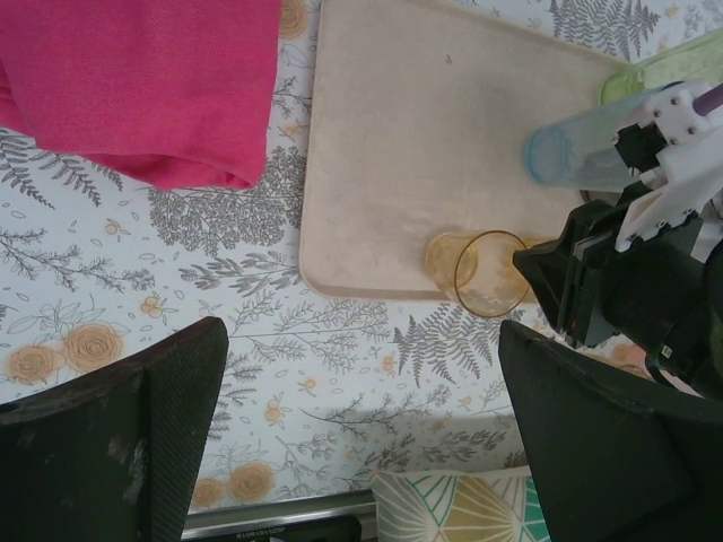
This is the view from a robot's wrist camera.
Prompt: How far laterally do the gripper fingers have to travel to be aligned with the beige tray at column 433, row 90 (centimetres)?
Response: 6.5 cm right or so.

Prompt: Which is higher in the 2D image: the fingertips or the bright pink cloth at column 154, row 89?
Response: The bright pink cloth at column 154, row 89 is higher in the 2D image.

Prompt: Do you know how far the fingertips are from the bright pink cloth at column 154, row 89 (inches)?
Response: The gap is 9.2 in.

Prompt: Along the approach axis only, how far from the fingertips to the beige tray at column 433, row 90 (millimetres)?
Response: Close to 309 mm.

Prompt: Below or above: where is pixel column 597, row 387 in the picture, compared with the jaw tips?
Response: Pixel column 597, row 387 appears below the jaw tips in the picture.

